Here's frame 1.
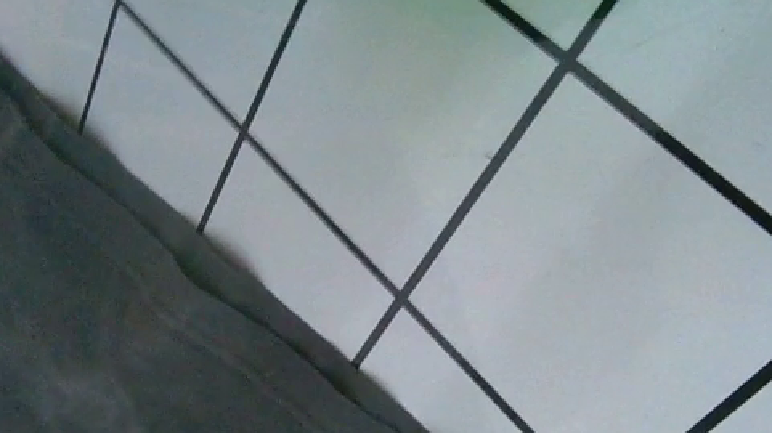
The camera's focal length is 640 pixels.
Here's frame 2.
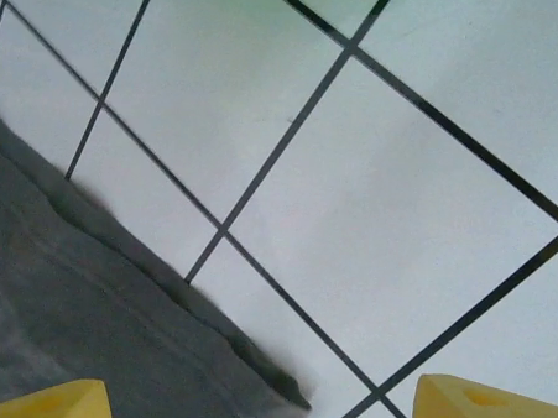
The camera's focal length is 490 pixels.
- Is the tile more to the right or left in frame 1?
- right
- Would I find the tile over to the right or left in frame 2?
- right
